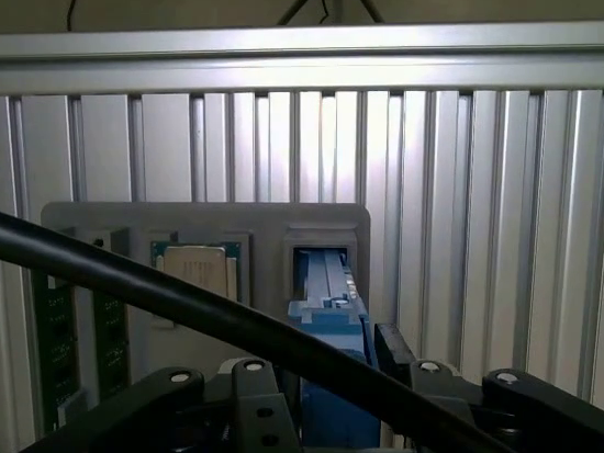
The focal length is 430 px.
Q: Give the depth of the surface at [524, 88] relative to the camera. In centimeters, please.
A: 25.1 cm
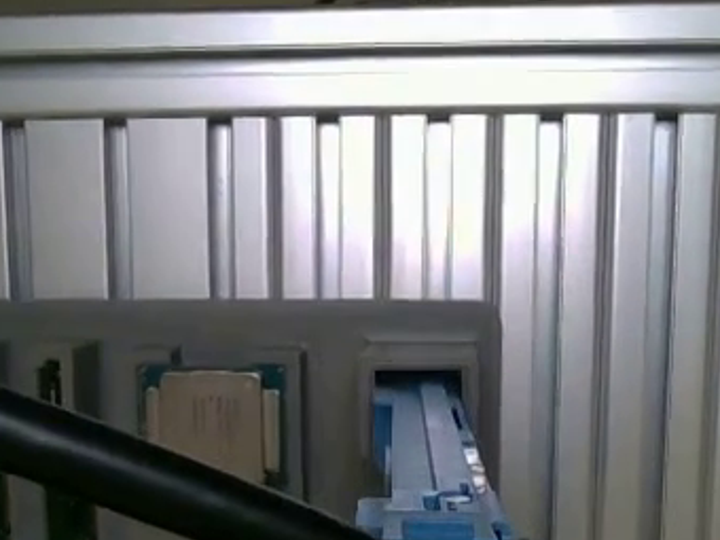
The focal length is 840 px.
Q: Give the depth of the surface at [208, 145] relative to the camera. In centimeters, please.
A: 31.5 cm
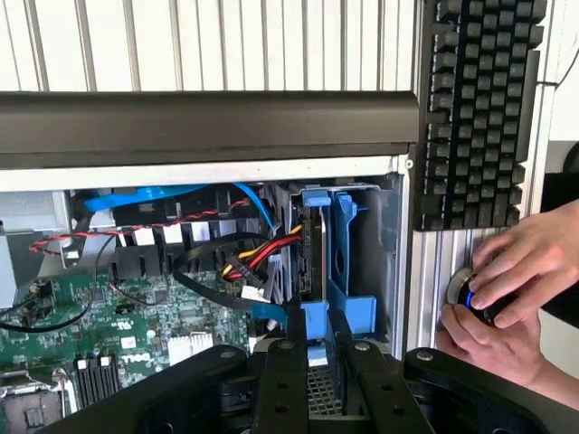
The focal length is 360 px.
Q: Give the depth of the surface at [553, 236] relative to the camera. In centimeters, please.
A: 36.2 cm
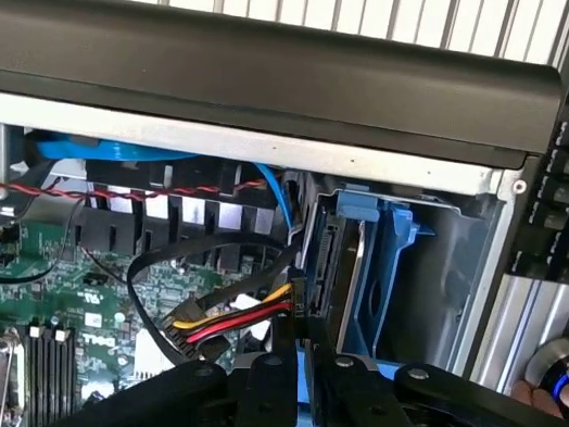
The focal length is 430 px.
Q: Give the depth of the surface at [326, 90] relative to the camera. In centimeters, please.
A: 14.7 cm
